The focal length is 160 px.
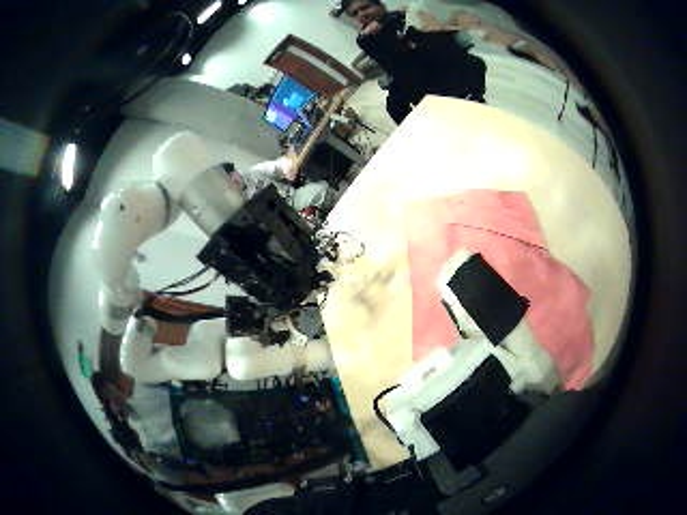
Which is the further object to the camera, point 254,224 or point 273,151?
point 273,151

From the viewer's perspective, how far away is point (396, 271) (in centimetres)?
33.7

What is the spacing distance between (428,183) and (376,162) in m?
0.224

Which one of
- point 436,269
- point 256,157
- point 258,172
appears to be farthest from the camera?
point 256,157

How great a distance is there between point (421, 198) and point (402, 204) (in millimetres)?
52

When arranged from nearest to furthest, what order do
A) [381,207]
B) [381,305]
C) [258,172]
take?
[381,305]
[381,207]
[258,172]

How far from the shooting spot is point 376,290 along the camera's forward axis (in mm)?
365

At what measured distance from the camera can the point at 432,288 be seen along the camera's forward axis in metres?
0.256

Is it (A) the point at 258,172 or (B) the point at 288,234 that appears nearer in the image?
(B) the point at 288,234

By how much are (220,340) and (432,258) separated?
0.512 metres

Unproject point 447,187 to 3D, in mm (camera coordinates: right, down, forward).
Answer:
(222, -134, 277)

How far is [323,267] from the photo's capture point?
0.693ft

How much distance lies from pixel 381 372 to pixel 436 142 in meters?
0.553

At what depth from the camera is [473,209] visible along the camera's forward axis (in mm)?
225

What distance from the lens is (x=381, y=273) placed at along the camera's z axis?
1.203 feet

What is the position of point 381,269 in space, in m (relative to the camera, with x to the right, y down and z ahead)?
(0.099, 0.037, 0.371)

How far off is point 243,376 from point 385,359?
32.2 cm

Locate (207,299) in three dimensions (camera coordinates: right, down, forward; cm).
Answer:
(-130.5, 45.8, 129.7)

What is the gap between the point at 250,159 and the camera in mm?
1932

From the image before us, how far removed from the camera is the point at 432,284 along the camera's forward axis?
257 millimetres

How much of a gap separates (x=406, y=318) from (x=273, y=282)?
0.256 metres

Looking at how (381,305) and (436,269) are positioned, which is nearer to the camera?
(436,269)

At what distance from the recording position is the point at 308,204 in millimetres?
1278
